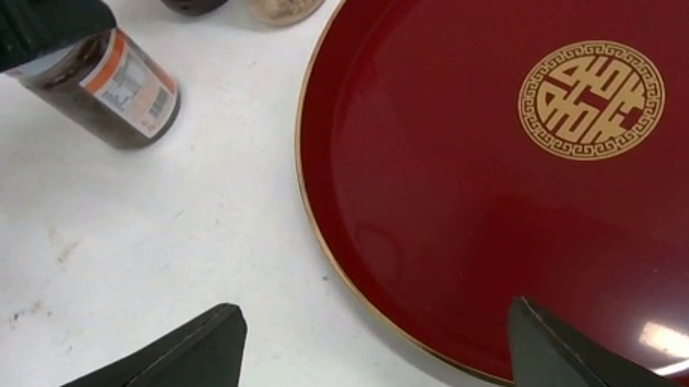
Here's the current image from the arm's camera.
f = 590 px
The gold emblem @ column 593, row 96 is roughly 0.07m across.
